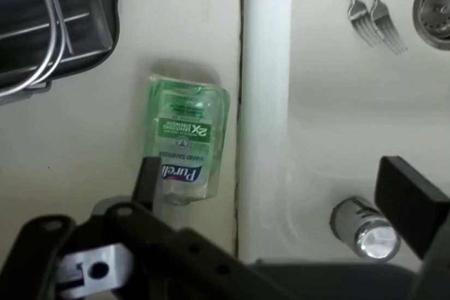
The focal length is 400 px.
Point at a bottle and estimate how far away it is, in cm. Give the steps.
Location: (188, 105)
Endpoints: (174, 204), (191, 82)
Size in pixels = √((191 − 174)² + (204 − 82)²) = 123 px
True size ≈ 10.9 cm
Distance = focal length × true size / size in pixels = 400 × 10.9 / 123 = 35.4 cm
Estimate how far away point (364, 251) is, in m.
0.34
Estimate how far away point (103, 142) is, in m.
0.39
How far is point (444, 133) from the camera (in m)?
0.55
